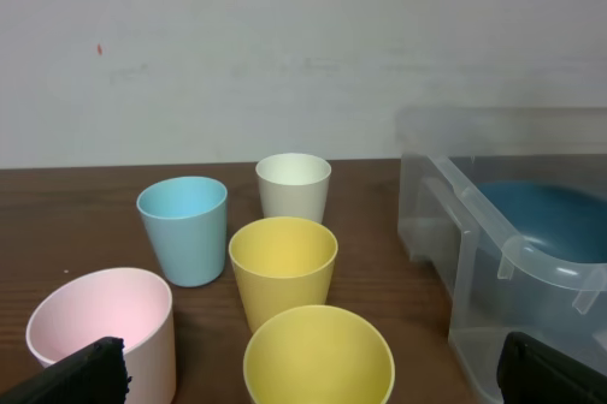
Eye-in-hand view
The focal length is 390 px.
Input: How wide do my fingers need to spread to hold the light blue cup seen at (x=183, y=203), in inches?
Output: Around 2.6 in.
Input: Need the light blue cup seen at (x=183, y=203)'s length. (Unit: inches)
Output: Around 3.9 in.
Input: Does the pink cup seen at (x=113, y=302) or the yellow cup seen at (x=282, y=248) sit farther from the camera?
Output: The yellow cup.
